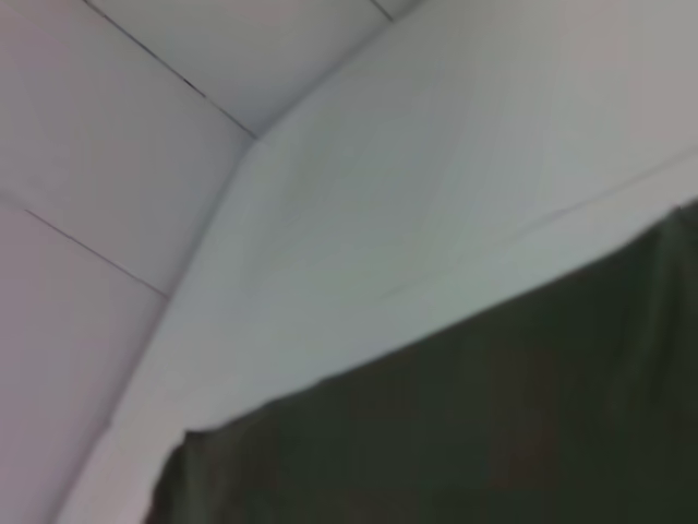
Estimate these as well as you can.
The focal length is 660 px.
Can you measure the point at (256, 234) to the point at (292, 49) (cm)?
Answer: 36.3 cm
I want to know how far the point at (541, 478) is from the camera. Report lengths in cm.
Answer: 30.3 cm
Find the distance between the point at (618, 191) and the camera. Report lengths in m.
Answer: 0.380 m
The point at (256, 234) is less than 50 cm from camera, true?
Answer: no
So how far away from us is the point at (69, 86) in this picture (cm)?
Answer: 106.2 cm
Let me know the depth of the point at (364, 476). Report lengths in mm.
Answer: 406 mm
